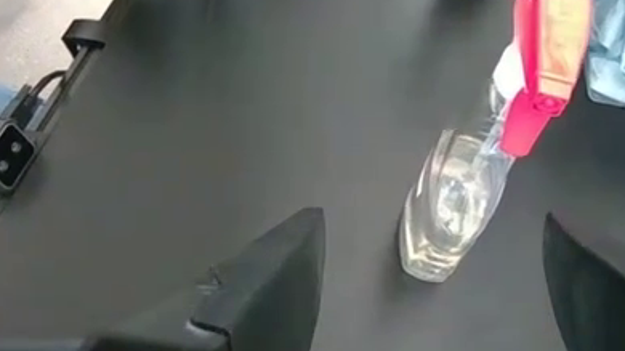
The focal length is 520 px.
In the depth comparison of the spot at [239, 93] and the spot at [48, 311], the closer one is the spot at [48, 311].
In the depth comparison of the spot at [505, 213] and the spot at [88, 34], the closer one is the spot at [505, 213].
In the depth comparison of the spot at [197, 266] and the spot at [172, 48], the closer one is the spot at [197, 266].
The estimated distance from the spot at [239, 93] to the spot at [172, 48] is 8.8 centimetres.
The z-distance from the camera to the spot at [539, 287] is 42.9 centimetres.
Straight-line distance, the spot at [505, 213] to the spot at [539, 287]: 7.1 centimetres.
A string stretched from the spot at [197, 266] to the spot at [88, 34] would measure 26.7 centimetres.
